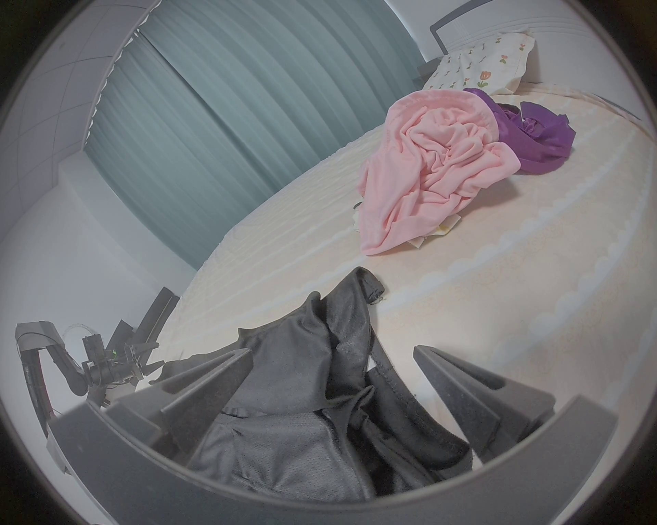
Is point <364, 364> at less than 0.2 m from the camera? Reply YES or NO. YES
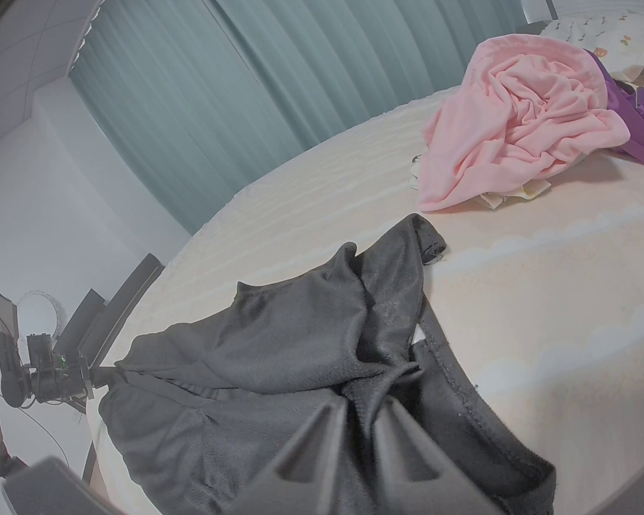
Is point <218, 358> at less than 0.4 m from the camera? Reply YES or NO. YES
